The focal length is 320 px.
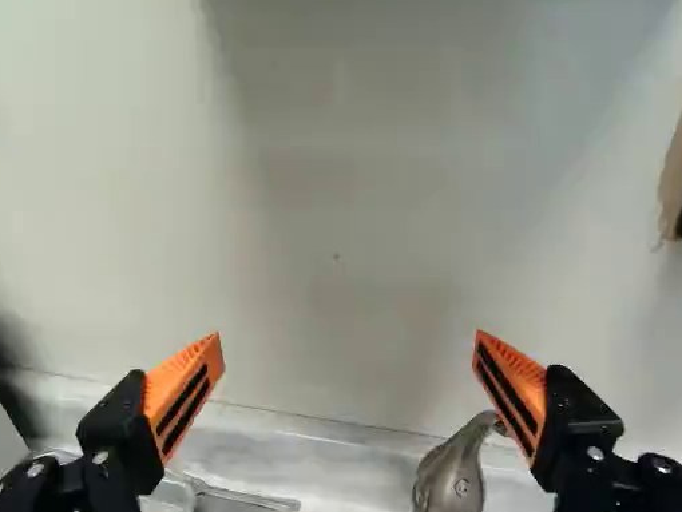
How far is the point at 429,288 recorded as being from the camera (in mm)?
273

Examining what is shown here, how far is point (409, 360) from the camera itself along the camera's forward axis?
1.004ft

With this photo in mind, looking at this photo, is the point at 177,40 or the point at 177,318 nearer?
the point at 177,40

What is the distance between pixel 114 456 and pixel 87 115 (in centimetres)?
28.4

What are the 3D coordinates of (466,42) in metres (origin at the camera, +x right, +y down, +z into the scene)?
(0.079, -0.135, 0.204)

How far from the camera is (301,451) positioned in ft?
1.15

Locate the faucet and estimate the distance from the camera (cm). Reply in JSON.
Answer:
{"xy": [449, 496], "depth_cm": 20.1}

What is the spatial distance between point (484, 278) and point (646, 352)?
0.15 meters

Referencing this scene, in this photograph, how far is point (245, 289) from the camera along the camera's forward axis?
0.31 metres

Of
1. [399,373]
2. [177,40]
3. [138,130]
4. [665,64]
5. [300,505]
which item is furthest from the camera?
[300,505]

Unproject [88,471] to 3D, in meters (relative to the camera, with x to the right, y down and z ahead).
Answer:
(-0.079, 0.068, 0.096)

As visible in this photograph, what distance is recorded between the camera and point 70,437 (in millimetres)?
410

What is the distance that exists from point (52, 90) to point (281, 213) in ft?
0.70

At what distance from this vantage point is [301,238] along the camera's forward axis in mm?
277

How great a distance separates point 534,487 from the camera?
305 mm

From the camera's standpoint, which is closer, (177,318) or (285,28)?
(285,28)

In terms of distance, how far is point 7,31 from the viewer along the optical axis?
0.828 ft

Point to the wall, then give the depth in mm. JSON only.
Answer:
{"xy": [347, 201], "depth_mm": 257}

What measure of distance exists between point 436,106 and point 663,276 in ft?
0.71
